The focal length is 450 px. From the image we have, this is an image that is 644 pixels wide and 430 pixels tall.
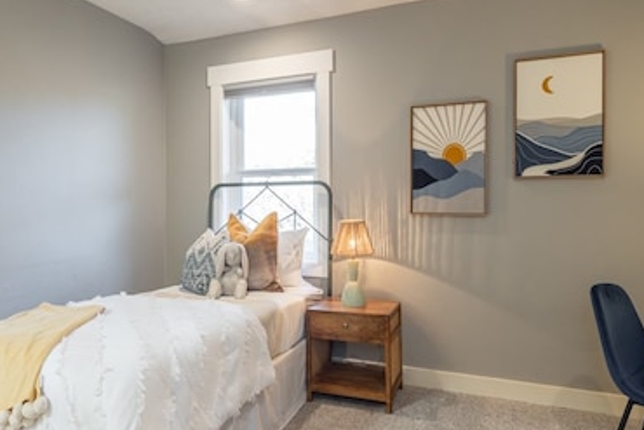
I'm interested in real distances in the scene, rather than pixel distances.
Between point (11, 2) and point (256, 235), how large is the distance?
6.41 ft

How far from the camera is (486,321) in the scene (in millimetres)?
2867

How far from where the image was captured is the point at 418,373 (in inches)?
118

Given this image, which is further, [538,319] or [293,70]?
[293,70]

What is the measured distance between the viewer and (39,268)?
2641 millimetres

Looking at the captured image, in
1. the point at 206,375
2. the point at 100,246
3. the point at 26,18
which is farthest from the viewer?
the point at 100,246

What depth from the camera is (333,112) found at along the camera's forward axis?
3190mm

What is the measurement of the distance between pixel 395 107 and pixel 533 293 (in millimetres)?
1454

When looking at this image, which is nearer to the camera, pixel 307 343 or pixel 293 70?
pixel 307 343

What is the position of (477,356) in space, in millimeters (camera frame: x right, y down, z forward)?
(974, 889, 2893)

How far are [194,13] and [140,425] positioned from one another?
274 centimetres

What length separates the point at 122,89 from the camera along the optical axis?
10.7 feet

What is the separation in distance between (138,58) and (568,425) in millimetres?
3721

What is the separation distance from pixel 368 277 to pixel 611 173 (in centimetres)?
157

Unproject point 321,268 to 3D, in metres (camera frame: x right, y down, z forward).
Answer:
(-0.02, 0.39, 3.22)

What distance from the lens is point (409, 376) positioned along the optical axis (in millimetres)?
3029

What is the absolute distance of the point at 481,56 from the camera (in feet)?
9.38

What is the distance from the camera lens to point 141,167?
11.4ft

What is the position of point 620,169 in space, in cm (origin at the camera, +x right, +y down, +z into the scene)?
(167, -26, 261)

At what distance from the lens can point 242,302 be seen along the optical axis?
245 cm

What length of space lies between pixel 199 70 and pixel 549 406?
3371 millimetres

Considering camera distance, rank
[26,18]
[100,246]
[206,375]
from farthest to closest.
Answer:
[100,246] → [26,18] → [206,375]
